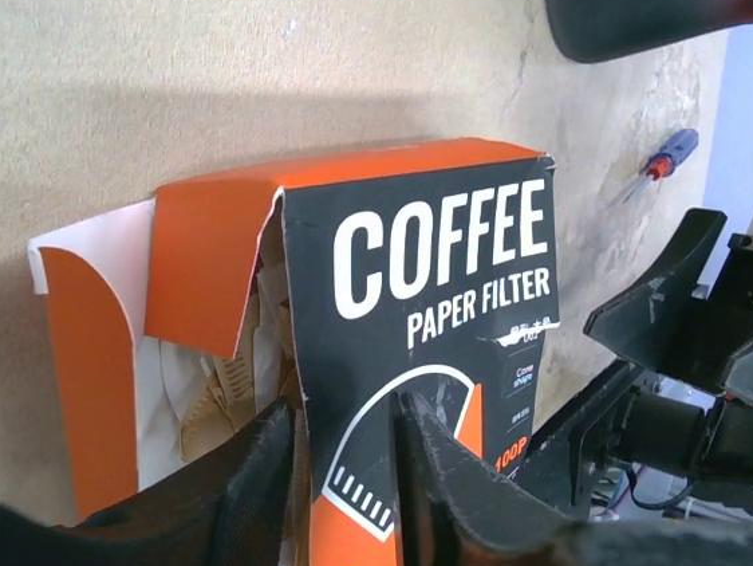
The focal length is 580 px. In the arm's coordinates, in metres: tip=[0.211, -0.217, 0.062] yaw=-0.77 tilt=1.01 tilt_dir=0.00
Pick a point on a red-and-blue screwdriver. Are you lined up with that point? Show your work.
Red-and-blue screwdriver: pixel (678, 148)
Spot straight below the gripper: (350, 401)
Offset right in the picture: about 0.431 m
Offset up in the picture: about 0.088 m
Picture right, in the arm's axes = (cos(yaw), sin(yaw)) = (cos(-0.77), sin(-0.77)) = (0.718, -0.696)
Picture up, in the arm's axes = (-sin(yaw), cos(yaw)) = (0.696, 0.718)
Move = offset right * picture right + offset up * picture up = 0.431 * (0.718, -0.696) + 0.088 * (0.696, 0.718) = (0.371, -0.237) m
Target = tip + move = (0.211, -0.217) + (0.371, -0.237) = (0.582, -0.454) m
Distance to move = sqrt(0.371^2 + (-0.237)^2) = 0.440 m
Lined up (within 0.02 m)? 0.440 >= 0.02, so no
